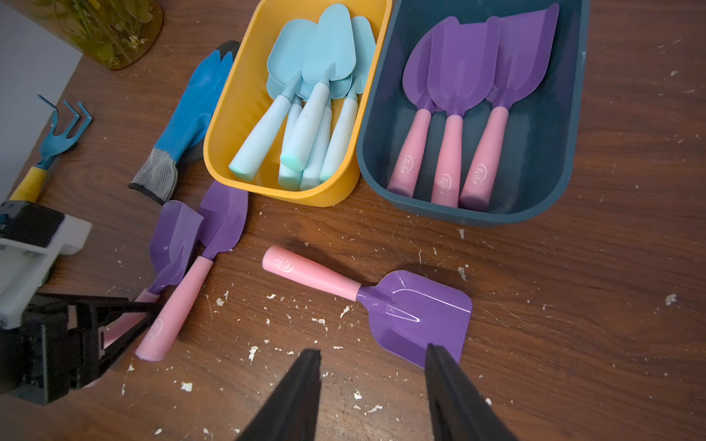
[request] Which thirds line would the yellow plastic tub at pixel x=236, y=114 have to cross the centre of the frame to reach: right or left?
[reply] right
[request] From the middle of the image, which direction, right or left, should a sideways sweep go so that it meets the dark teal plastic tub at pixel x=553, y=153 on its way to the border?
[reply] right
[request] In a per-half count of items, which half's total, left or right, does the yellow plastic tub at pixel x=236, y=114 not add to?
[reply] right
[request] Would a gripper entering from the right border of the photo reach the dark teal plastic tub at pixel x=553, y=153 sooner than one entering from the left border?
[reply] yes
